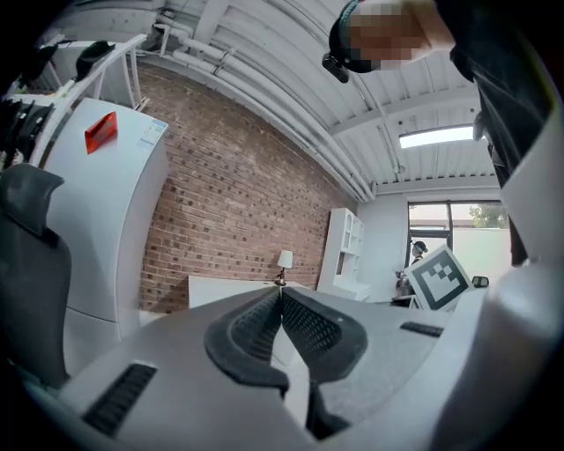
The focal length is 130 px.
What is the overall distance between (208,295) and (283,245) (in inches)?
38.50

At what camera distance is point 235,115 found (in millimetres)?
1114

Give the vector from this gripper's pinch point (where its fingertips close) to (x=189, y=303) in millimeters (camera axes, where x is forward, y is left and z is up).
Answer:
(454, 493, -375)

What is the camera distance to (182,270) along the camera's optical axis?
887mm

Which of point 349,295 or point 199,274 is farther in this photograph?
point 349,295

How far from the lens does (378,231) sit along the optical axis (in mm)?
2529

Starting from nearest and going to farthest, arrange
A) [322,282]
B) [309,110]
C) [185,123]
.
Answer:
1. [185,123]
2. [309,110]
3. [322,282]

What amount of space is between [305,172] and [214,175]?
1.215 m

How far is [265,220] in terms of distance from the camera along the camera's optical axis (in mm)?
1384

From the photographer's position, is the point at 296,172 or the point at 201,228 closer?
the point at 201,228

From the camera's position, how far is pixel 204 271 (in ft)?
3.283

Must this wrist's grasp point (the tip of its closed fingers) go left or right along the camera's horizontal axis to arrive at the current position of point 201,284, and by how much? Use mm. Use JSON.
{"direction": "left", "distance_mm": 598}

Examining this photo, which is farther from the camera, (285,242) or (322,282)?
(322,282)

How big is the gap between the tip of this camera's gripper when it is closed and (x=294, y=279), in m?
1.726

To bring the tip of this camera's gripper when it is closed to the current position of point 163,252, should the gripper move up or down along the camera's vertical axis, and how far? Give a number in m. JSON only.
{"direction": "down", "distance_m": 0.166}

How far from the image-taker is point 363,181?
2115mm

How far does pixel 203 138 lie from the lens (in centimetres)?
94.9

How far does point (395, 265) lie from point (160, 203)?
3.597 metres

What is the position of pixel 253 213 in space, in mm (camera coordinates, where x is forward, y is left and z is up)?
(1293, 272, 96)

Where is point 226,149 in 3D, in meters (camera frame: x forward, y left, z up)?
(1.089, 0.508, 0.688)

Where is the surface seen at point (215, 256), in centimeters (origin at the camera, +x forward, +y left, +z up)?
(106.3, 56.4, -29.0)

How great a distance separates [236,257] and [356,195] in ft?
8.959

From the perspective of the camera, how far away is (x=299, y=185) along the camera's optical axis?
67.01 inches

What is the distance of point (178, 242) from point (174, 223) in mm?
152

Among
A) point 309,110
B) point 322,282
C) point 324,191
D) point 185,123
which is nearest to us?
point 185,123

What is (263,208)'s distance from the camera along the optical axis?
1364 millimetres

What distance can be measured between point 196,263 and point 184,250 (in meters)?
0.148
